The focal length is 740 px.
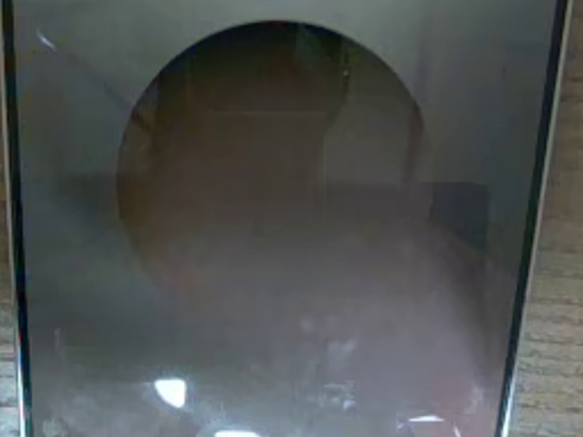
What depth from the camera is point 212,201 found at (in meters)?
0.108

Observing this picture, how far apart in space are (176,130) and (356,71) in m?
0.026

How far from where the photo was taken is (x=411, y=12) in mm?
105

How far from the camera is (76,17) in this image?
0.328ft

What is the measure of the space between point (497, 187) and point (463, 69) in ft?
0.059

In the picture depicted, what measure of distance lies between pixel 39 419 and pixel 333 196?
0.058 meters

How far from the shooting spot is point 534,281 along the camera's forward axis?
0.414 feet

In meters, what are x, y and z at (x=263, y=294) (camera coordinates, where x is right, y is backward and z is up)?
(-0.005, -0.111, -0.012)

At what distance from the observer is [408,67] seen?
10.6 cm

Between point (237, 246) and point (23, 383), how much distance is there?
1.58 inches

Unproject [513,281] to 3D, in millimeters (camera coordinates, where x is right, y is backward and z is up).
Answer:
(33, -114, -10)

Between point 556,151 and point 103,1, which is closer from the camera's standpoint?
point 103,1

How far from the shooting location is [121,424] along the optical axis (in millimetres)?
113

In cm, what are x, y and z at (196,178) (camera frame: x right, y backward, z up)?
(-1.4, -10.7, 0.6)

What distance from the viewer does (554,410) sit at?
0.432 feet

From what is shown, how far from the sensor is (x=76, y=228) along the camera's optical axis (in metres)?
0.106

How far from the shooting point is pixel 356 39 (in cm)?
10.5

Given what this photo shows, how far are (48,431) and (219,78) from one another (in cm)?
6.1
